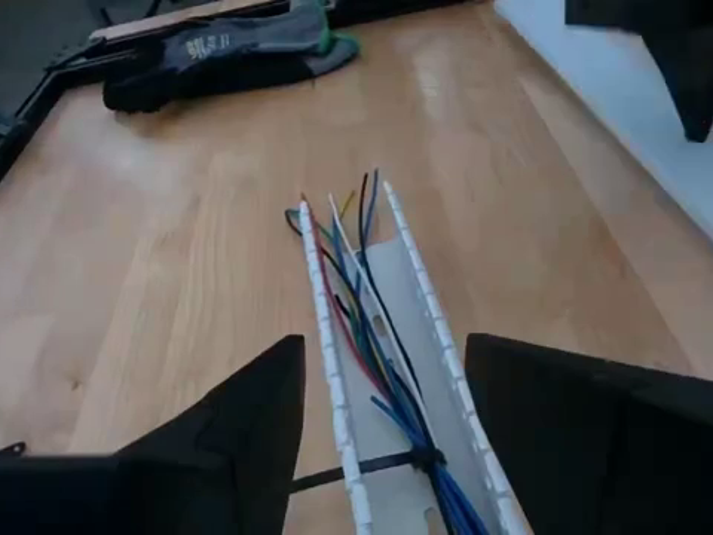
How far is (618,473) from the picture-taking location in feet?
0.20

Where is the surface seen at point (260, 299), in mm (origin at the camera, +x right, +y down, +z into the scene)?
(-57, 19, 285)

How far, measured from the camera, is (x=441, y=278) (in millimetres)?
272

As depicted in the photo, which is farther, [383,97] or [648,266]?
[383,97]

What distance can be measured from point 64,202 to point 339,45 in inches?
11.27

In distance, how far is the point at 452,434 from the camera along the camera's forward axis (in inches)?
8.32

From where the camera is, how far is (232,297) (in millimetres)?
289

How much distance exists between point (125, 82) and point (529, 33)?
0.39 metres

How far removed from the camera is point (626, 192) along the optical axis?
292mm

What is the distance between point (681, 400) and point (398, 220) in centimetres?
25.2

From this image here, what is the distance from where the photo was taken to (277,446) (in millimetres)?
75

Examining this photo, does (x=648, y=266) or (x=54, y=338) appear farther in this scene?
(x=54, y=338)

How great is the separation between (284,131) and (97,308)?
0.20 metres

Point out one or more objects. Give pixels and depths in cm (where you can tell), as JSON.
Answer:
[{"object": "cables", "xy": [360, 305]}, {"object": "dark ziptie", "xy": [376, 467], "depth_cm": 20.6}]

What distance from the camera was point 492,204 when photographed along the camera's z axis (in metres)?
0.31

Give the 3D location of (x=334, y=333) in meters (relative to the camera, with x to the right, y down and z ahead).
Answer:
(-0.012, 0.035, 0.257)

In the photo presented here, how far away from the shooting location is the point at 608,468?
64 mm

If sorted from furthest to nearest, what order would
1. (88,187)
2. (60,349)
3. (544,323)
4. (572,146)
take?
1. (88,187)
2. (572,146)
3. (60,349)
4. (544,323)
